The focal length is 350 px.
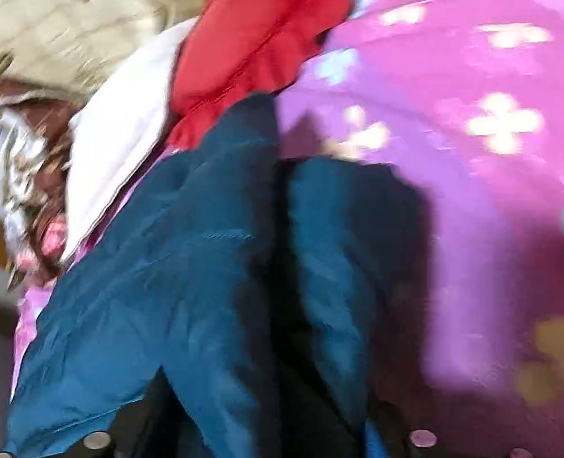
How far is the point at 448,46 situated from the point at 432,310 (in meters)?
0.159

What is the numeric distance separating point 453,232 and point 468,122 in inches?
2.37

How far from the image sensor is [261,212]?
0.124 meters

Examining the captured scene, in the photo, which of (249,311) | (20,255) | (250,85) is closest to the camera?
(249,311)

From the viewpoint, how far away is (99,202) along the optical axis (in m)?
0.494

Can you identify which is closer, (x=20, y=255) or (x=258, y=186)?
(x=258, y=186)

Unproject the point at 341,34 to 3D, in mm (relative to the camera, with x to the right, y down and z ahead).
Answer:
(52, -166, 260)

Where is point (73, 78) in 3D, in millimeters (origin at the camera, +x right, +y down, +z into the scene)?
(-476, -379, 668)

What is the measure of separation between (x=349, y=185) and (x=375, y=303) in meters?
0.048

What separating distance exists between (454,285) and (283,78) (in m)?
0.227

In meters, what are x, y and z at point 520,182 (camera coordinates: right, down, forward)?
(0.100, -0.023, 0.122)

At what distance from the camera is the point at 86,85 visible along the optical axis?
2.273 feet

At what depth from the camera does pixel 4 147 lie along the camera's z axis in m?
0.722

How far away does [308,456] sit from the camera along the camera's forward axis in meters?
0.081

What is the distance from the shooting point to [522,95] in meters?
0.133

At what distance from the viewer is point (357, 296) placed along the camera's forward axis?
10.7cm

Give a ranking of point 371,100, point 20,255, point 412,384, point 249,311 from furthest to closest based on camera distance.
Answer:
point 20,255
point 371,100
point 412,384
point 249,311

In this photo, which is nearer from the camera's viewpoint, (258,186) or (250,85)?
(258,186)

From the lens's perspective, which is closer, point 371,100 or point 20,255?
point 371,100

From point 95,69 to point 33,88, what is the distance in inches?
6.15

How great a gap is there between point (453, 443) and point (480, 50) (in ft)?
0.646

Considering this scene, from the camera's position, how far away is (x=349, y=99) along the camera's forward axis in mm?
221

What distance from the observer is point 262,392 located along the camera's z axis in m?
0.082
